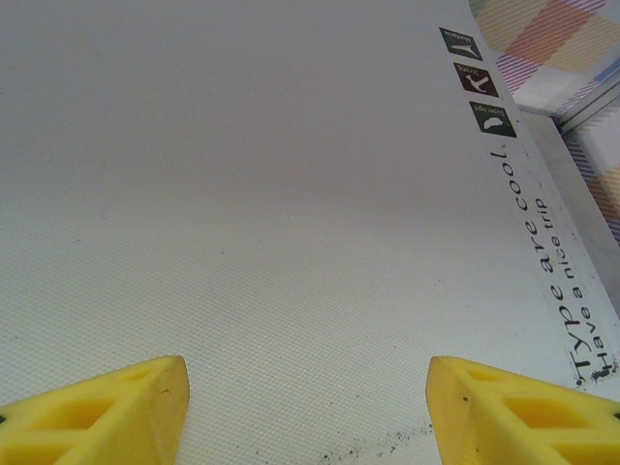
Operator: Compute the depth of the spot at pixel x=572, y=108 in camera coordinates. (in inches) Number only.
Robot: 27.9
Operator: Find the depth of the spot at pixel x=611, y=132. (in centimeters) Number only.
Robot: 68.1
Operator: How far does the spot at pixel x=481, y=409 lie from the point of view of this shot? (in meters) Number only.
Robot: 0.066
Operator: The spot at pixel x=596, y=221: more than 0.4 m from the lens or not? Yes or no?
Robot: yes
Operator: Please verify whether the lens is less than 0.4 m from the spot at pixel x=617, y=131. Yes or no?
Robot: no
